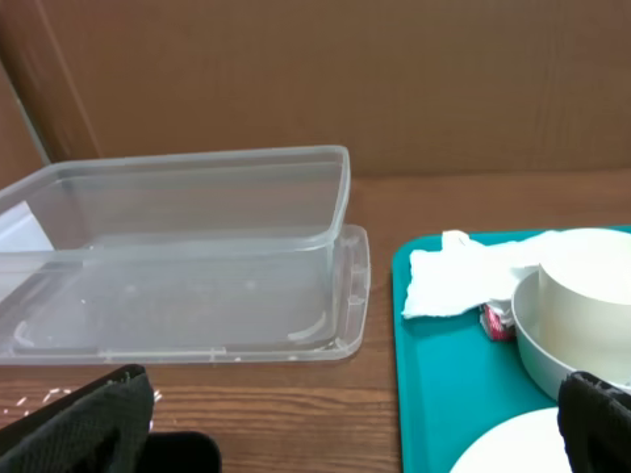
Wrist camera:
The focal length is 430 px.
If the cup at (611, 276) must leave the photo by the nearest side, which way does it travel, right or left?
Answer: right
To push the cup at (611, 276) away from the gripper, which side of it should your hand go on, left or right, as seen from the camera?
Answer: left
